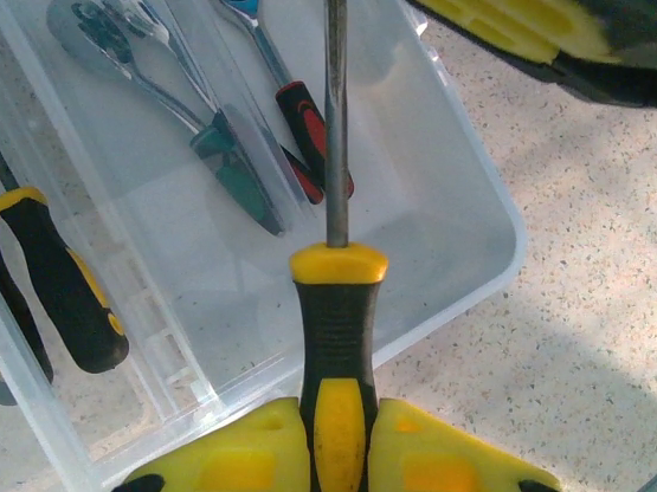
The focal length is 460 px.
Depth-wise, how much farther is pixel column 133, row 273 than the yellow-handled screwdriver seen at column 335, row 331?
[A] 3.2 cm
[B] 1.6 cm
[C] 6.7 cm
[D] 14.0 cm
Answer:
[D]
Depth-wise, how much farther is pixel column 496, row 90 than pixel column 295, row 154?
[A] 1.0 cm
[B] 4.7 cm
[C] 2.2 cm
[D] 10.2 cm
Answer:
[B]
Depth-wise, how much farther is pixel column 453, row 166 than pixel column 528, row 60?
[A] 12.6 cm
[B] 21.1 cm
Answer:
[A]
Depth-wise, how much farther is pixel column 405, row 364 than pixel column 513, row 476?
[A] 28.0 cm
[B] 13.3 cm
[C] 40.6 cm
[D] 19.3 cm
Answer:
[D]
